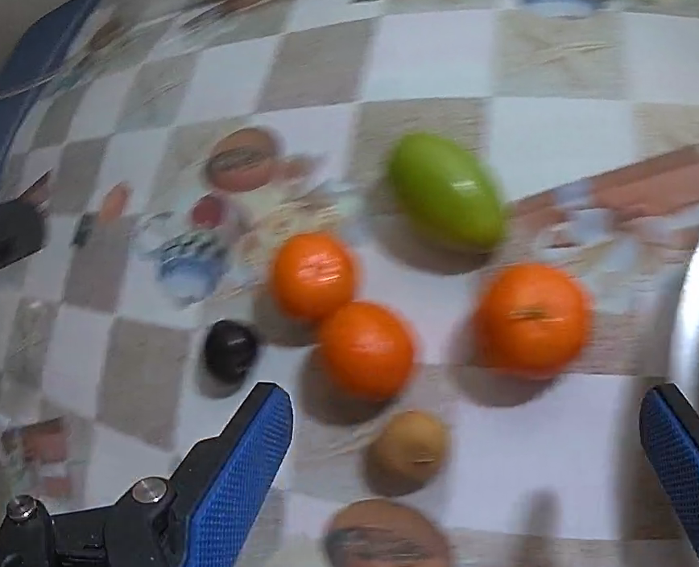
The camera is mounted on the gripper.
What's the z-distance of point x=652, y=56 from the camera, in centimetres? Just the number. 18.2
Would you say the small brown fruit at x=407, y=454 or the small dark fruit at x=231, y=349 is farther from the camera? small dark fruit
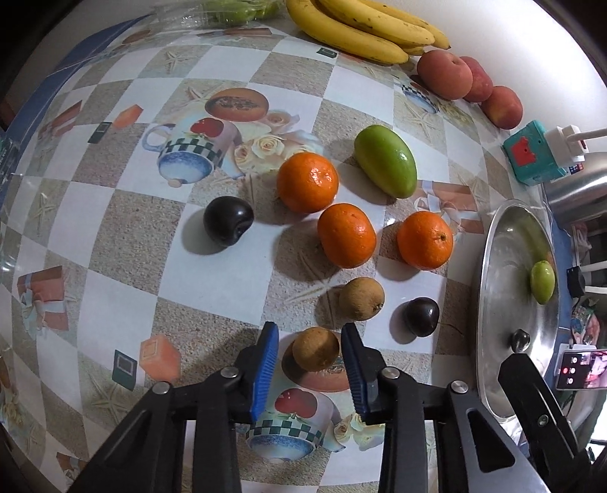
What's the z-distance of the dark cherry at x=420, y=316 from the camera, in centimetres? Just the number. 13.4
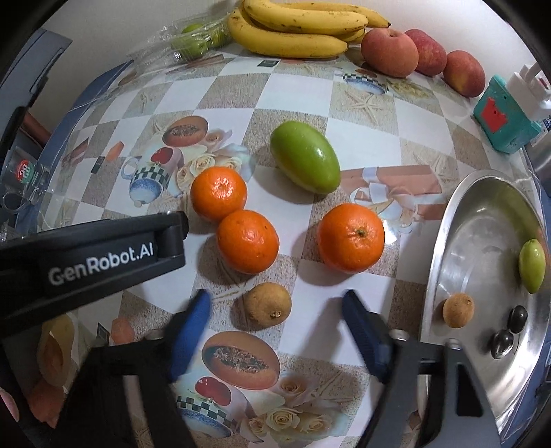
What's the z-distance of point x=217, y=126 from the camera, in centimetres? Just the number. 16.7
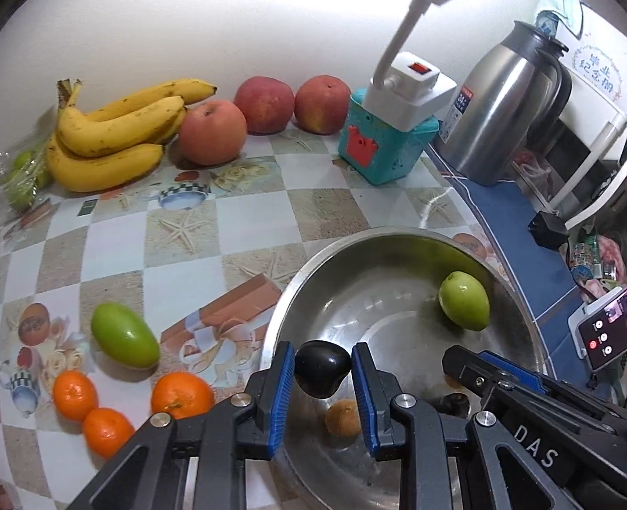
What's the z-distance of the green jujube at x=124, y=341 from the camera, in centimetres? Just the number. 12.7
